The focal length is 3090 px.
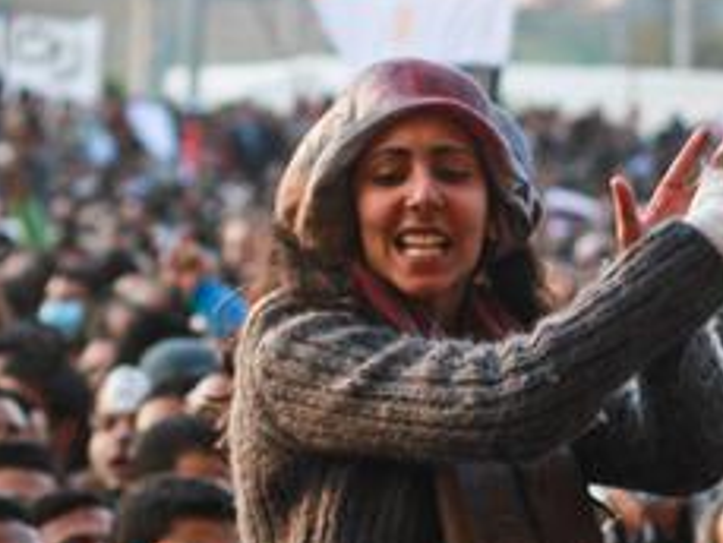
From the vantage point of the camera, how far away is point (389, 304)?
412 centimetres

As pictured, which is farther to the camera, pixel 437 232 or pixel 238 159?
pixel 238 159

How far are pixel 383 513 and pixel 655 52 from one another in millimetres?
73863

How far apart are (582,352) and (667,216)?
393mm

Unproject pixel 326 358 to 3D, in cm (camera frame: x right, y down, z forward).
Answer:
(-4, 11, 398)

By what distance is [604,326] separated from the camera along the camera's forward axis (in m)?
3.83

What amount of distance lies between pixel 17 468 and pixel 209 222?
57.8 feet

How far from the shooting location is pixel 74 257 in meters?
18.5

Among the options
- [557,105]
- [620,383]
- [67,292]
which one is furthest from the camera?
[557,105]

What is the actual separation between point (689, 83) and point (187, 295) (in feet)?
109

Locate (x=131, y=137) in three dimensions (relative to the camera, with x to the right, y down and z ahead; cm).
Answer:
(-265, -155, 3596)

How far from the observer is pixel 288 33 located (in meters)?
52.4

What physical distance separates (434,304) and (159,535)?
3.18 meters

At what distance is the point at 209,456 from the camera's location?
891 cm

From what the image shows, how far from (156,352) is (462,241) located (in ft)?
22.6

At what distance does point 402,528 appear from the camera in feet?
13.1

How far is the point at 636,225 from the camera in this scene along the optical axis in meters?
4.16

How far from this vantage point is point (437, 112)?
408 centimetres

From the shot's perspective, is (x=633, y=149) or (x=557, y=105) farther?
(x=557, y=105)

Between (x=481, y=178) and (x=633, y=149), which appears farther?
(x=633, y=149)

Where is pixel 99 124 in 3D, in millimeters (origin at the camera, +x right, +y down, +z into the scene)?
(-3156, -1769, 37618)

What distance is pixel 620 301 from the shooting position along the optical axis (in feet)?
12.6

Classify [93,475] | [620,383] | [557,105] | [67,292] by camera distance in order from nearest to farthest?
[620,383] < [93,475] < [67,292] < [557,105]
